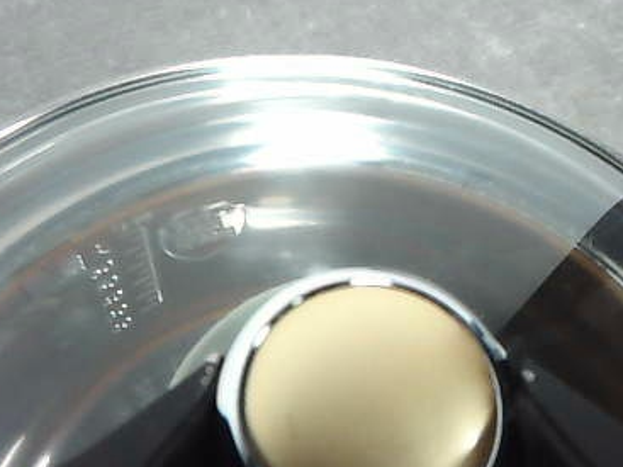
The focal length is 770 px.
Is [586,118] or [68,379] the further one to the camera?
[586,118]

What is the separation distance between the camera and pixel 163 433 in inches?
4.00

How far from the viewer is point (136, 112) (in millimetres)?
186

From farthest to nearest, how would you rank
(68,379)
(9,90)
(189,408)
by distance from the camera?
(9,90)
(68,379)
(189,408)

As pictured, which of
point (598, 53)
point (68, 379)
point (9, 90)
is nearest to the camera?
point (68, 379)

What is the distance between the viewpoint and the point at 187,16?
17.07 inches

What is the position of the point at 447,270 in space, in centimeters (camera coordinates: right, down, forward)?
(3.3, 0.9, 18.4)

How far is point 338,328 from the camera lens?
11.5 centimetres

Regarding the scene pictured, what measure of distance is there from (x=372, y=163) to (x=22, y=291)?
0.085 metres

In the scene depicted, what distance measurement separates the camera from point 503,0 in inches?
17.82

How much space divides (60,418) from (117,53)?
0.926 ft

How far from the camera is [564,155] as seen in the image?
184 mm

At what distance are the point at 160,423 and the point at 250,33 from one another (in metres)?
0.352

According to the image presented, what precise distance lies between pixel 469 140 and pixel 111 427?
0.106 meters

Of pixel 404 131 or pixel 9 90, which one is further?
pixel 9 90

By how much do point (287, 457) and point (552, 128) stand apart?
0.118 metres

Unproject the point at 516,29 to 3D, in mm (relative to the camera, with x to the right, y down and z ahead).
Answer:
(119, -119, 440)

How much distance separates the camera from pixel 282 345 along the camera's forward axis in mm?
114

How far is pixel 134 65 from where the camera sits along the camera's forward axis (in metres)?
0.412

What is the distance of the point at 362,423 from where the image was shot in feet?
0.353

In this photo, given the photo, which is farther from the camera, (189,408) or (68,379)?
(68,379)

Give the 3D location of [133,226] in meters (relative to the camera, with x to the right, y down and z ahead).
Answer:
(-0.041, -0.002, 0.182)

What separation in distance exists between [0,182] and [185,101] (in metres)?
0.045
